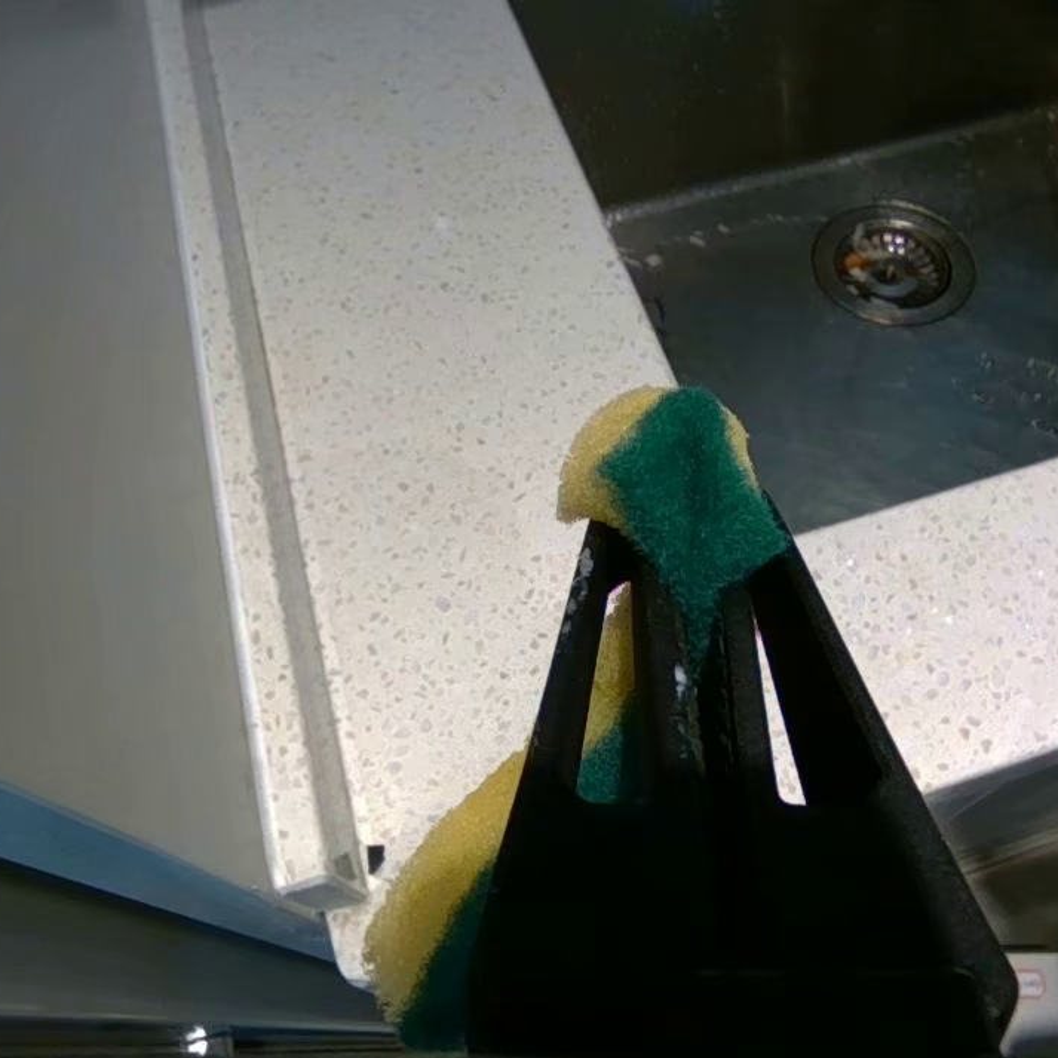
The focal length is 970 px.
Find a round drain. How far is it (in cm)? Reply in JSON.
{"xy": [895, 269], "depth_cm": 67.9}
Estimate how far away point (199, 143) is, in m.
0.393
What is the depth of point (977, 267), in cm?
68.0
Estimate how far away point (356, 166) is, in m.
0.453
